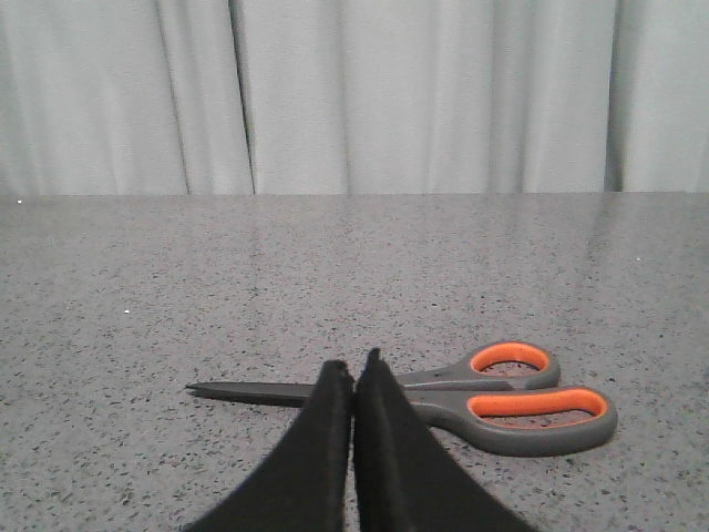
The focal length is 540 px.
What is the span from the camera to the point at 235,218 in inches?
20.78

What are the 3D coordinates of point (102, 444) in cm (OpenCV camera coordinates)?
(-11.2, 8.9, 24.3)

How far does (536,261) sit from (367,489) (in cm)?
37.2

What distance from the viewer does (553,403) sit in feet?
0.852

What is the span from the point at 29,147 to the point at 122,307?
0.320 metres

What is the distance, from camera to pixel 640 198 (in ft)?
1.925

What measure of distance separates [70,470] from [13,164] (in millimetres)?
461

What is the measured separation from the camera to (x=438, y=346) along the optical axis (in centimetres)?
31.7

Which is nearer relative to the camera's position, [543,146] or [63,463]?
[63,463]

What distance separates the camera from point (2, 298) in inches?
14.78

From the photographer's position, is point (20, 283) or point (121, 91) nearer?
point (20, 283)

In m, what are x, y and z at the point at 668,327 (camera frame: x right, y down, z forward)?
(0.192, 0.051, 0.338)

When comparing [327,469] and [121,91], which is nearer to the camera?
[327,469]

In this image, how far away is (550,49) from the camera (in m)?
0.554

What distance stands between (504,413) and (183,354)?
0.176 m

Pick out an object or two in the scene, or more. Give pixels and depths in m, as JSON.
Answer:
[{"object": "scissors", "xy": [443, 397], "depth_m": 0.259}]

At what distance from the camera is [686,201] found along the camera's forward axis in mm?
578

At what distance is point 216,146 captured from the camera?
22.70 inches
